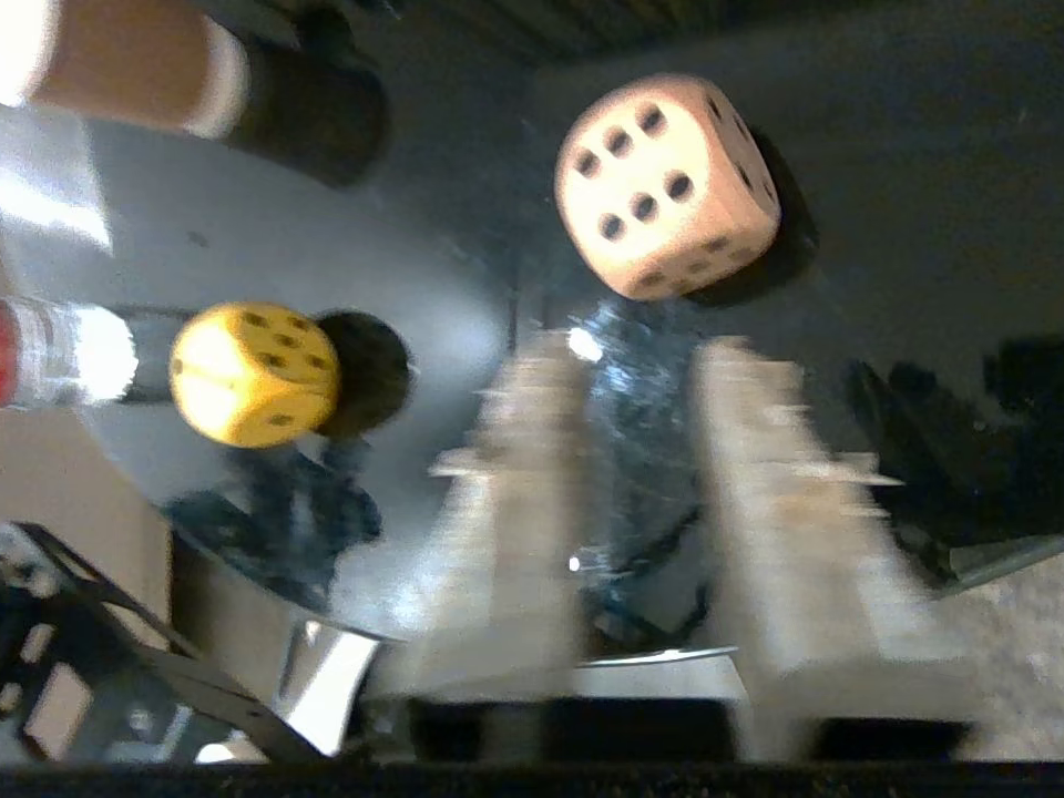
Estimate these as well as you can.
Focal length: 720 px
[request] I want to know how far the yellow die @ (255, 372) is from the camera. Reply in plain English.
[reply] It's 12 in away.
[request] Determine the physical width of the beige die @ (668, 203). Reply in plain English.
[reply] It's about 2 in across.
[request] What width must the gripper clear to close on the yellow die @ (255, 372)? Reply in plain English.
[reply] roughly 3 in
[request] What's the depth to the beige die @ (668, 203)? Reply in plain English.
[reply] 7 in or so.
